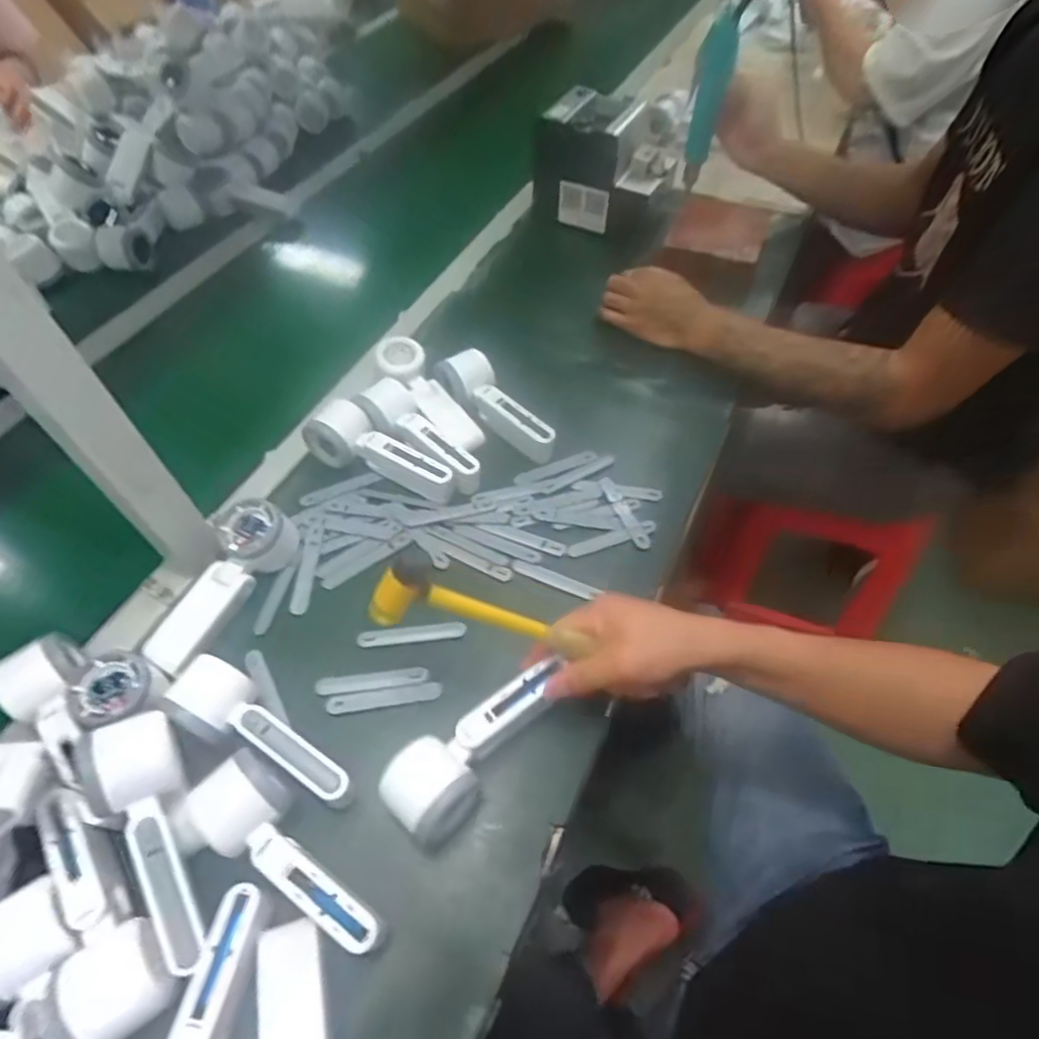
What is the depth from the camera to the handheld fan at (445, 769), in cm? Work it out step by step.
Opposite edges: (555, 657), (411, 837)
Physical span across the view ≈ 17.5 cm
Span in the image = √((555 - 411)² + (837 - 657)²) = 231 px
Focal length ≈ 630 px
Depth = focal length × physical span / span in the image = 630 × 17.5 / 231 = 47.7 cm
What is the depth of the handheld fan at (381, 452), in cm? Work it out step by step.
Opposite edges: (313, 414), (444, 504)
Physical span across the view ≈ 16.6 cm
Span in the image = √((444 - 313)² + (504 - 414)²) = 159 px
Depth = focal length × physical span / span in the image = 630 × 16.6 / 159 = 65.8 cm
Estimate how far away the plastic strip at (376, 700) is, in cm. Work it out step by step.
Opposite edges: (324, 708), (442, 689)
Physical span across the view ≈ 10.0 cm
Span in the image = √((442 - 324)² + (708 - 689)²) = 120 px
Depth = focal length × physical span / span in the image = 630 × 10.0 / 120 = 52.5 cm
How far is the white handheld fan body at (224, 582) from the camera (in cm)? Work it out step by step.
Opposite edges: (140, 652), (283, 512)
Physical span across the view ≈ 17.9 cm
Span in the image = √((283 - 140)² + (652 - 512)²) = 200 px
Depth = focal length × physical span / span in the image = 630 × 17.9 / 200 = 56.4 cm
